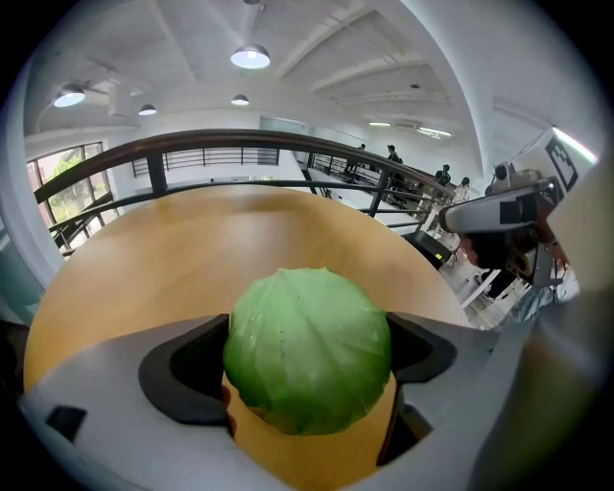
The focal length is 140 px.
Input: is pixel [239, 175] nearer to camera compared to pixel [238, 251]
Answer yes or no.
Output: No.
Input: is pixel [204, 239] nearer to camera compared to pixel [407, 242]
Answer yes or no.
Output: Yes.
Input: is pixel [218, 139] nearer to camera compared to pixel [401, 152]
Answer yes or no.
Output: Yes.
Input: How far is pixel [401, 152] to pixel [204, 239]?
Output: Roughly 7732 mm in a straight line.
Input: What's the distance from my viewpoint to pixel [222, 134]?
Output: About 432 mm from the camera.
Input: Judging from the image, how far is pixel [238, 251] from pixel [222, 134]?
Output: Just about 516 mm.
